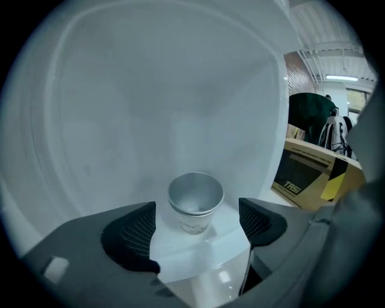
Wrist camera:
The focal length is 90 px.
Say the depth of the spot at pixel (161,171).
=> 21.9 cm
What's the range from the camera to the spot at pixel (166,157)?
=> 21.3 cm
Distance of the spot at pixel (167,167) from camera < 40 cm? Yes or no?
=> yes
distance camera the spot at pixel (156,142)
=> 19.2 cm
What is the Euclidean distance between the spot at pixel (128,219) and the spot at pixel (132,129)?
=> 17.8 cm
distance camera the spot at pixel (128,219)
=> 4.3 cm
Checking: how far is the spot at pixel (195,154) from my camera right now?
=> 23.7 cm
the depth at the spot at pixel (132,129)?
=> 16.5 cm
